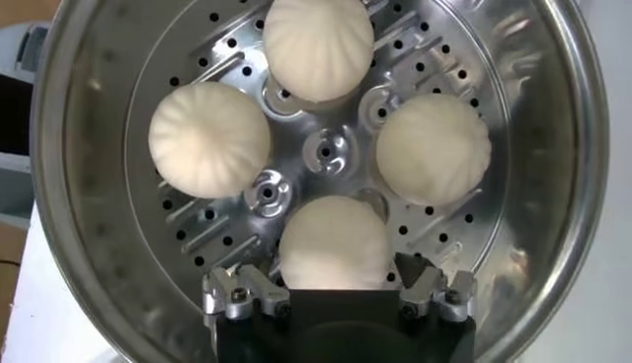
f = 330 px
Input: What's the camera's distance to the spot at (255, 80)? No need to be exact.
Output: 24cm.
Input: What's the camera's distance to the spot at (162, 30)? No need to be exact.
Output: 23cm.
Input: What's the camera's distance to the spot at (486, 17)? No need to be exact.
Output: 22cm.
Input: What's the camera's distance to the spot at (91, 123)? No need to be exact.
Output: 19cm.
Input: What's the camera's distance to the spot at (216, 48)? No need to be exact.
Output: 24cm.
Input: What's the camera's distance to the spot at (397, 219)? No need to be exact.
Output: 25cm.
